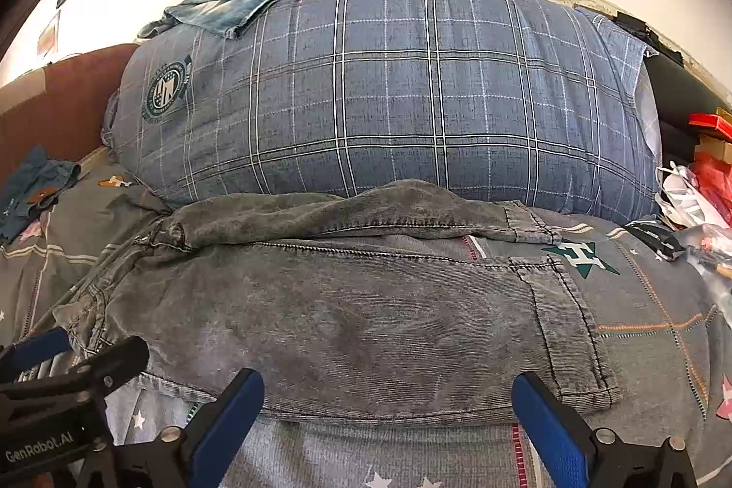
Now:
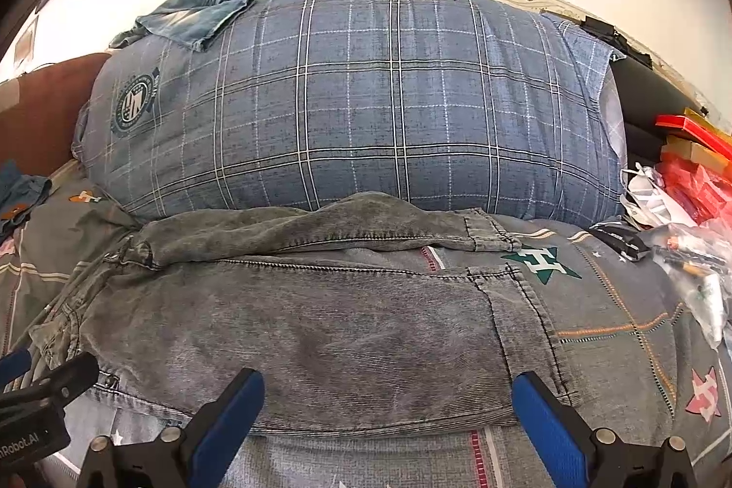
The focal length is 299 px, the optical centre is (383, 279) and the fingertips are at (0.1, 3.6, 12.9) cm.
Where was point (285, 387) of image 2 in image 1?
[322, 372]
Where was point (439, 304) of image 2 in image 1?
[482, 292]
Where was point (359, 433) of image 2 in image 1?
[399, 422]
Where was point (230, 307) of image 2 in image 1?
[266, 290]
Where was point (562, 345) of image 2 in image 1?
[602, 340]
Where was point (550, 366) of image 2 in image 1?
[591, 360]
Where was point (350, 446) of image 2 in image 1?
[388, 435]
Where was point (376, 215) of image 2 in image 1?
[417, 203]
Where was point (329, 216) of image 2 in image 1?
[370, 201]
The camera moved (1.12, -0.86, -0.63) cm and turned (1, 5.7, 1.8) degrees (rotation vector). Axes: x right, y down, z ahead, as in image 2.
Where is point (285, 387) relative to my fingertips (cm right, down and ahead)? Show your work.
Same point in image 1: (322, 372)
Lens distortion: small
With the camera's turn undone = (322, 372) rotated by (-1, -5.7, -1.8) degrees = (293, 383)
Disparity in x = 293 - 285 = 8 px, too small to triangulate
Depth: about 19.5 cm
Right of the camera: about -7.0 cm
Down from the camera: about 7.7 cm
From the fingertips = (right, down, depth) - fingertips = (-7.0, 7.7, 19.5) - (0.1, 3.6, 12.9) = (-7.1, 4.1, 6.6) cm
Is that point where the fingertips would close? no
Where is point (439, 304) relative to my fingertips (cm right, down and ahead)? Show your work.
Same point in image 1: (482, 292)
Lens distortion: too large to triangulate
Depth: about 27.0 cm
Right of the camera: about 5.2 cm
Down from the camera: about 2.2 cm
From the fingertips = (right, down, depth) - fingertips = (5.2, 2.2, 27.0) - (0.1, 3.6, 12.9) = (5.1, -1.4, 14.1) cm
Is that point where the fingertips would close? no
